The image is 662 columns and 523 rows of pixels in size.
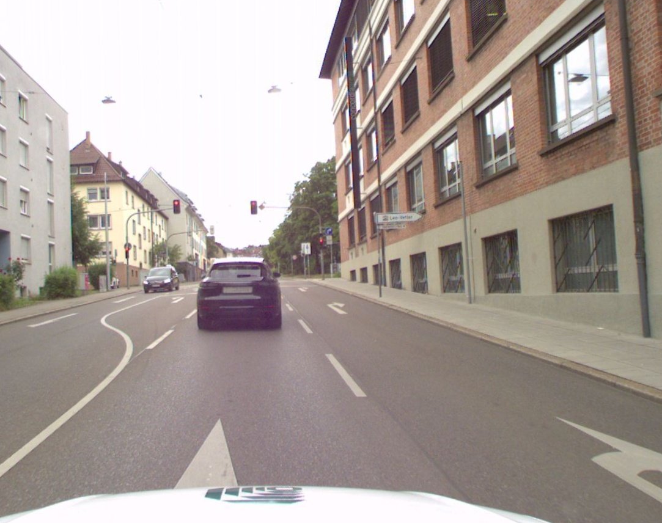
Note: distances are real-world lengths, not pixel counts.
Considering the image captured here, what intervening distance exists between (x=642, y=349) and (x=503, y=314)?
18.0 feet

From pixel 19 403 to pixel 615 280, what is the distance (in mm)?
10269

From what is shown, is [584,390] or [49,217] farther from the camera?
[49,217]

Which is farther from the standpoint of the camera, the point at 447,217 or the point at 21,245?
the point at 21,245

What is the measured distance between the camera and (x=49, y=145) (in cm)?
3676

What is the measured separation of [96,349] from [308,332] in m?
4.48

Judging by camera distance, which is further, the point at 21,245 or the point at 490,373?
the point at 21,245

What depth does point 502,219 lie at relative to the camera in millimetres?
16239

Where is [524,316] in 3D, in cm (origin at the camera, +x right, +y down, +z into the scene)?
(419, 123, 1416)

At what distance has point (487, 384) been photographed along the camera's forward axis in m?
7.59

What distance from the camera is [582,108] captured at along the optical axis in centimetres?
1511

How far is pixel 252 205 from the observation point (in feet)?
142

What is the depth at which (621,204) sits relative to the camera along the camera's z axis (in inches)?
443

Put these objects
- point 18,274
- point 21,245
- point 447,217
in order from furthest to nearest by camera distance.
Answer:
point 21,245 > point 18,274 > point 447,217

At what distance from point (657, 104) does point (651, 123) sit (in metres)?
0.33

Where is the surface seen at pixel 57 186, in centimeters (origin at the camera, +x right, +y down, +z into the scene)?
(-1850, -495, 3747)

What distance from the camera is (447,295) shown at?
2084 centimetres

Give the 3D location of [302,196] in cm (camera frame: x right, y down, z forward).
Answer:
(-378, -741, 6846)

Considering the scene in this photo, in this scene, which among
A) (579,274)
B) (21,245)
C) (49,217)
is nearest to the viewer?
(579,274)

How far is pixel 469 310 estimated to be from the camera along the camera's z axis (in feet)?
52.9

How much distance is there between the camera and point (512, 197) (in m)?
15.7

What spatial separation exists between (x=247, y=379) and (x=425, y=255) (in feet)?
55.1

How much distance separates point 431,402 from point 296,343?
193 inches
